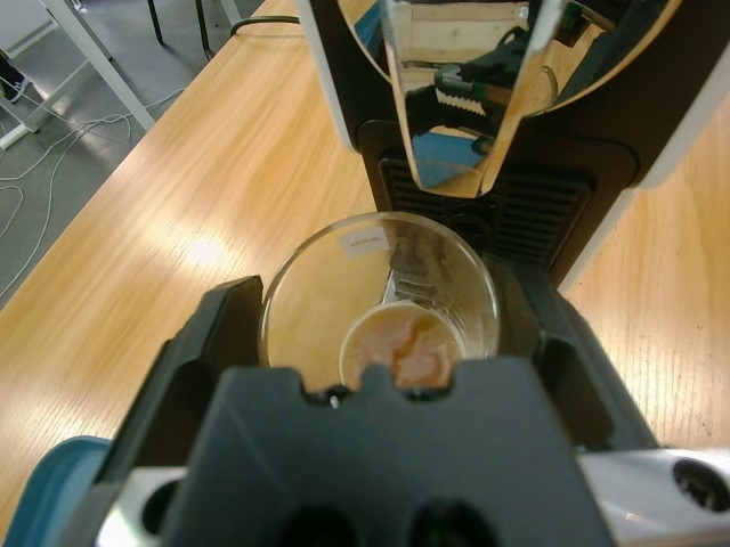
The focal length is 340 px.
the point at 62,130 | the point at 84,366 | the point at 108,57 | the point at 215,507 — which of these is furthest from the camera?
the point at 108,57

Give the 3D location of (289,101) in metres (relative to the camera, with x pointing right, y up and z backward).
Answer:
(-0.083, 0.192, -0.335)

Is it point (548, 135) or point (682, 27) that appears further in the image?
point (548, 135)

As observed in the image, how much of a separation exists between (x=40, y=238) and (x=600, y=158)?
7.006ft

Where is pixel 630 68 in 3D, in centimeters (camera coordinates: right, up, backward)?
(5.6, 4.9, -7.1)

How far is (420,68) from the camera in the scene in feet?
0.215

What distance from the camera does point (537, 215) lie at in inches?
4.74

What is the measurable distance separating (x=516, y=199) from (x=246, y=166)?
0.260m

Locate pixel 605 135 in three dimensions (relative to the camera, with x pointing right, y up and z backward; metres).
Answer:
(0.060, 0.042, -0.087)

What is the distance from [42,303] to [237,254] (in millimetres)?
172

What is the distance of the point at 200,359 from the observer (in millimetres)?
77

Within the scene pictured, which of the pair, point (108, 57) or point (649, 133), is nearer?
point (649, 133)

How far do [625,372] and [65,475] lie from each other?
330 mm

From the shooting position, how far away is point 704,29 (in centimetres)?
6.0

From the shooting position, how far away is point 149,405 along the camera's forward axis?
0.069 m

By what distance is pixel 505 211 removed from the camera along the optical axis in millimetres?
123

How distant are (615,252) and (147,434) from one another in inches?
9.63

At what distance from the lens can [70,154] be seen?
1.773 metres

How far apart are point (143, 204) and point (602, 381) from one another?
361 mm

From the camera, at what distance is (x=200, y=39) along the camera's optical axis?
202.0cm

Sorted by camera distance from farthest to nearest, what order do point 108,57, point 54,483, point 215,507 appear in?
1. point 108,57
2. point 54,483
3. point 215,507

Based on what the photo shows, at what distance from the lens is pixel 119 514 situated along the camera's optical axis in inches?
1.93

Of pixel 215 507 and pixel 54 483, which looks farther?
pixel 54 483
